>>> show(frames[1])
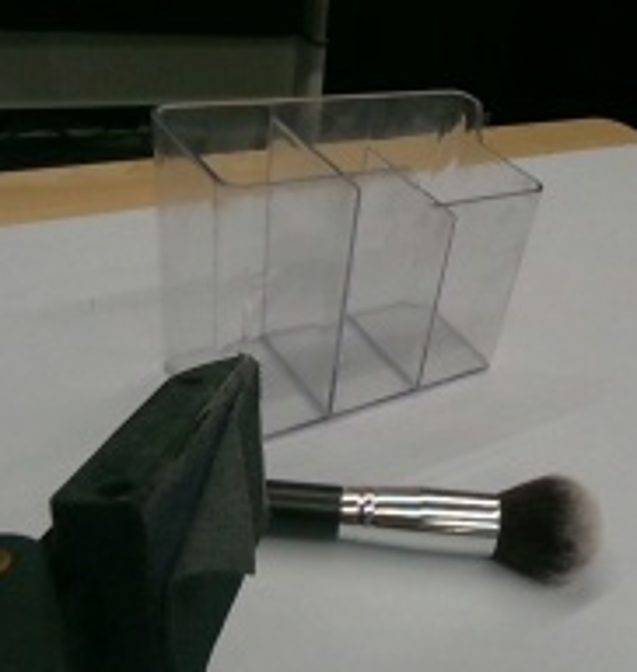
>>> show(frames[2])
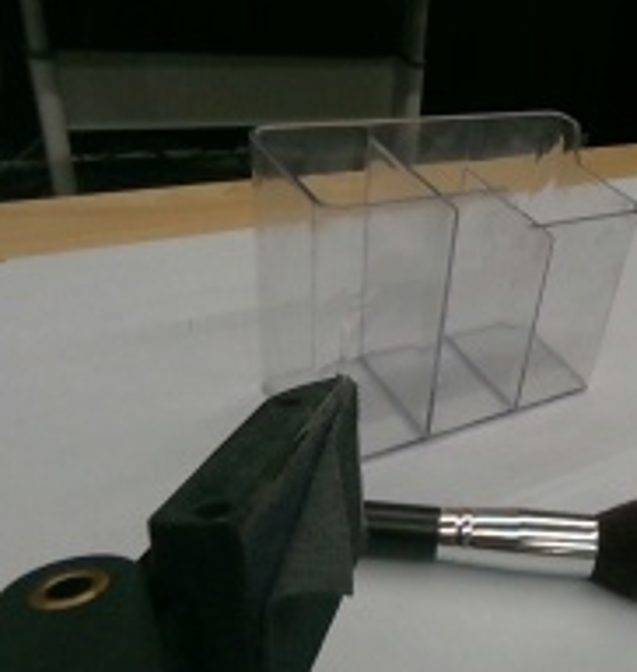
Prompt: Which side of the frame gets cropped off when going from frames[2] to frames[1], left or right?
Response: left

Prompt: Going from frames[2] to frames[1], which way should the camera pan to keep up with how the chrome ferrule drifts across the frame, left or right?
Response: left

